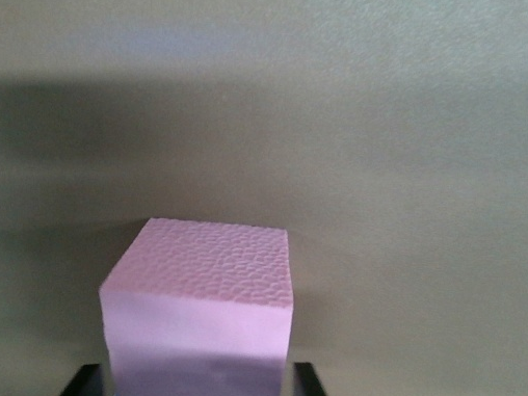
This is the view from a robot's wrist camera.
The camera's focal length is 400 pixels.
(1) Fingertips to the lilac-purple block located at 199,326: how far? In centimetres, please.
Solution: 5.4 cm
